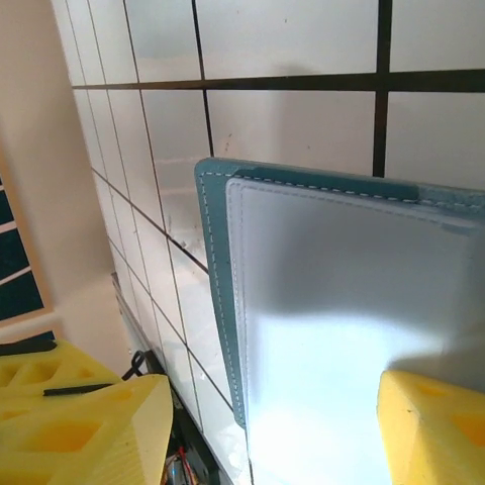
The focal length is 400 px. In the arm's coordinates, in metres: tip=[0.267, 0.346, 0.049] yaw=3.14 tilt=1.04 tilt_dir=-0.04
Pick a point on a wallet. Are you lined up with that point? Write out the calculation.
Wallet: at (349, 278)
Going straight down, the gripper lands at: (348, 359)
Error right in the picture ~ -0.001 m
Error up in the picture ~ 0.024 m
Picture right, in the arm's axes = (cos(yaw), sin(yaw)) = (cos(3.14), sin(3.14)) = (-1.000, 0.002)
Picture up, in the arm's axes = (-sin(yaw), cos(yaw)) = (-0.002, -1.000)
Move = error right * picture right + error up * picture up = -0.001 * (-1.000, 0.002) + 0.024 * (-0.002, -1.000) = (0.001, -0.024) m
Goal = tip + move = (0.267, 0.346) + (0.001, -0.024) = (0.268, 0.322) m
Distance to move = sqrt(0.001**2 + (-0.024)**2) = 0.024 m
Lined up (within 0.02 m)? 0.024 >= 0.02, so no
